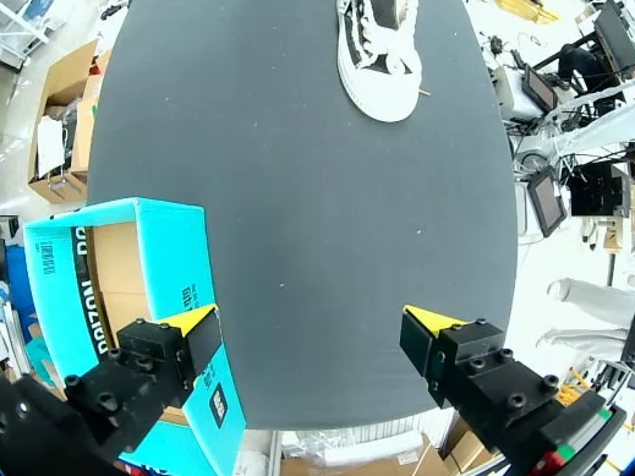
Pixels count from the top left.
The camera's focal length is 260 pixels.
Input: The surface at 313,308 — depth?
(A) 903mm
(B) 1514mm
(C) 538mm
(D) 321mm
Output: D
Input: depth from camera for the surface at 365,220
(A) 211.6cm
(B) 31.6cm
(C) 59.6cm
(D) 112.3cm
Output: B
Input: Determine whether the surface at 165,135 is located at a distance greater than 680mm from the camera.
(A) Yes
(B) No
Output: B
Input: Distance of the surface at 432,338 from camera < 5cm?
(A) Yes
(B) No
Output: B
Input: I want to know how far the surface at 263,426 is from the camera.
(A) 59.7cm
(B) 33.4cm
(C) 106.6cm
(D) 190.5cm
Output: B
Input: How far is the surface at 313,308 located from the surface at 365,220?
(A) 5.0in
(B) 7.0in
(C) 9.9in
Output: A
